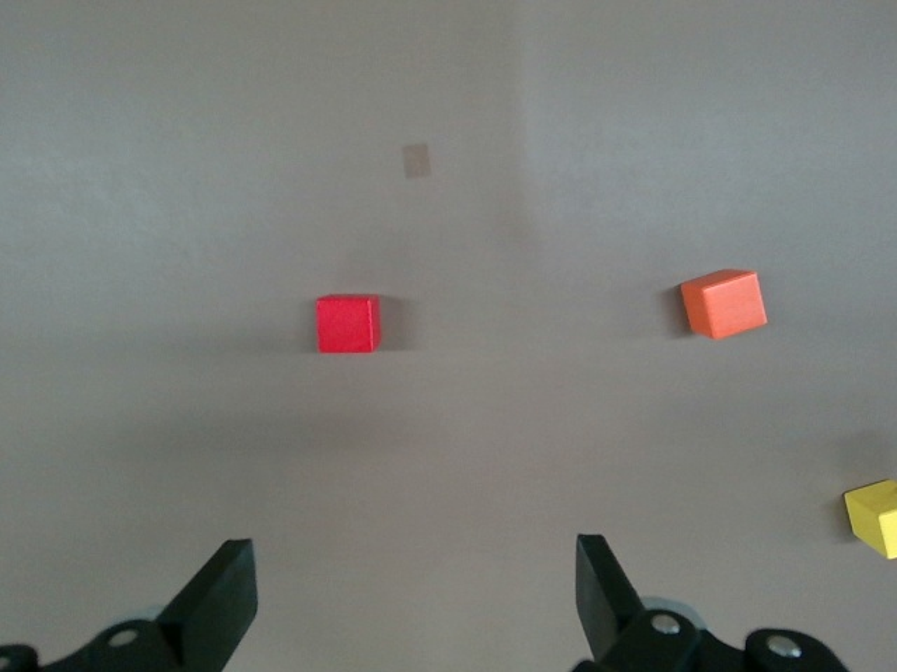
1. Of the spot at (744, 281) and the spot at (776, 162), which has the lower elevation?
The spot at (776, 162)
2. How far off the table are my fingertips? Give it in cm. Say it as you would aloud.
Thirty-seven centimetres
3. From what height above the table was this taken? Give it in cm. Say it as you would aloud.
Fifty-two centimetres
